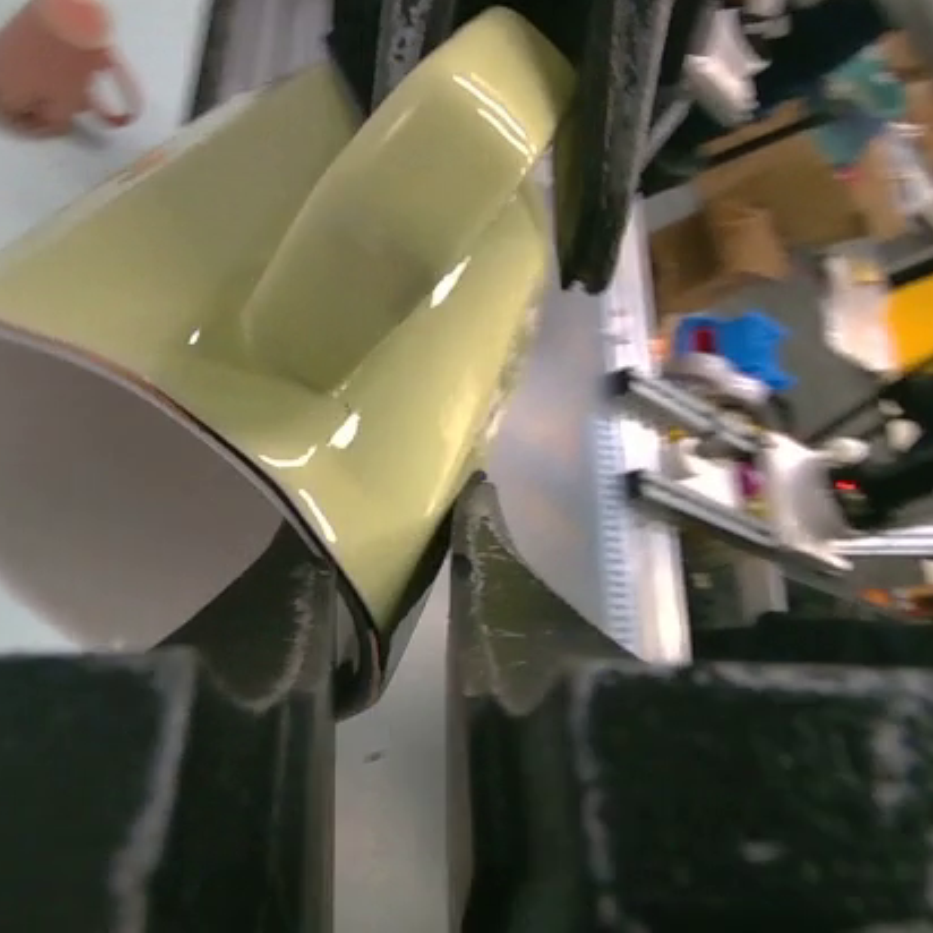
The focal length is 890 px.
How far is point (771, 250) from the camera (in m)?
2.788
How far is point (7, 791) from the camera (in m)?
0.032
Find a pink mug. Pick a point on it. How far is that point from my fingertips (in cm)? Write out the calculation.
Where the fingertips would meet: at (395, 502), depth ~ 14.9 cm
Pink mug: at (39, 71), depth ~ 56.1 cm
Ahead = object depth - fingertip depth = 56.1 - 14.9 = 41.2 cm
Right of the fingertips ~ -23.2 cm
Down from the fingertips ~ -22.5 cm
Distance = sqrt(ahead**2 + right**2 + down**2) = sqrt(41.2**2 + (-23.2)**2 + (-22.5)**2) = 52.4 cm
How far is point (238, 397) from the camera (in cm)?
10.7
